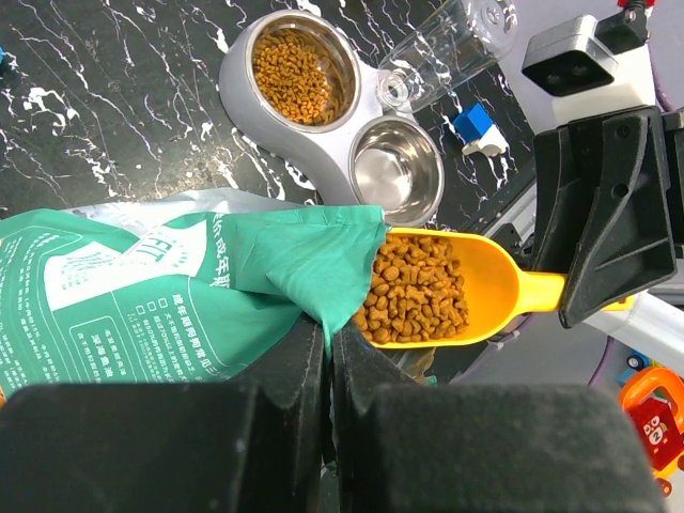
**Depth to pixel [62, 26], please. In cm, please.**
39.4 cm

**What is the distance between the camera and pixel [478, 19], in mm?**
337 mm

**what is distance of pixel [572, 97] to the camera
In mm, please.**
271 mm

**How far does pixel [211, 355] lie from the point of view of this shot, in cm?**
16.6 cm

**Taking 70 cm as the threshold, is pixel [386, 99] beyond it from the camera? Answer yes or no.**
No

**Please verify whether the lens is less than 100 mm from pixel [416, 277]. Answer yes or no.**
No

